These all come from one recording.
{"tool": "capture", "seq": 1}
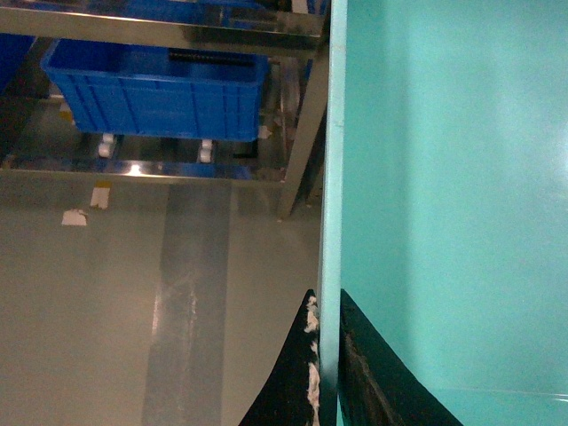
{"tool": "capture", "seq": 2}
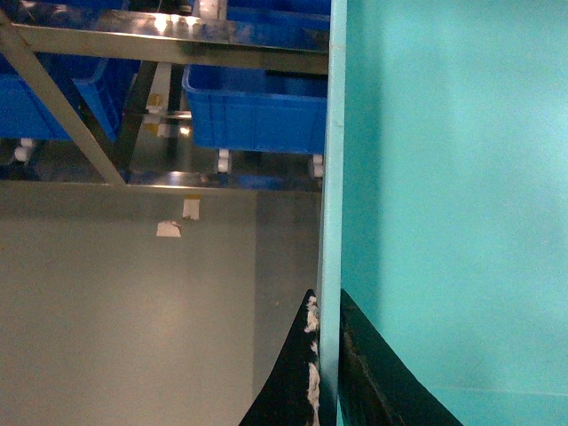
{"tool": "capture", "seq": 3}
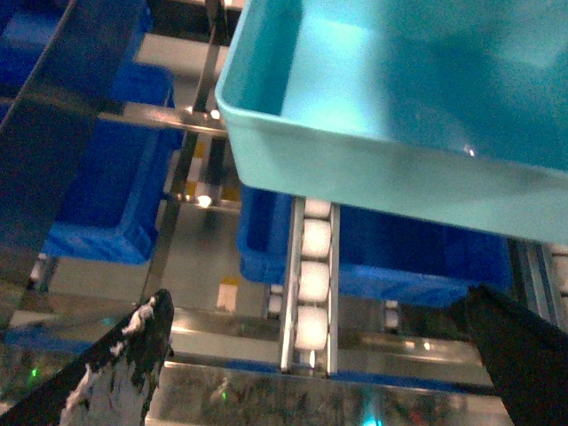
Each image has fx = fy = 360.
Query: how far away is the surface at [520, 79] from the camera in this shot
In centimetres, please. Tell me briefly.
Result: 38 cm, roughly.
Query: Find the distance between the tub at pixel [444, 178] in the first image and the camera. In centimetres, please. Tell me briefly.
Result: Roughly 18 cm.
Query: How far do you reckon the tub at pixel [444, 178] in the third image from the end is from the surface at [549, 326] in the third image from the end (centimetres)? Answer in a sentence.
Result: That's roughly 9 cm.
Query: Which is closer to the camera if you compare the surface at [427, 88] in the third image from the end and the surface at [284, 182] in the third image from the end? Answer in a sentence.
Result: The surface at [427, 88] in the third image from the end is nearer.
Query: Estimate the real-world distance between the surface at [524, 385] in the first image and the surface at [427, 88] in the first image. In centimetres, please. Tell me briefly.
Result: ~16 cm
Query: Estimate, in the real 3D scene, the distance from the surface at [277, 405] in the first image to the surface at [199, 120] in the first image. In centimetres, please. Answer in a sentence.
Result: My estimate is 78 cm.
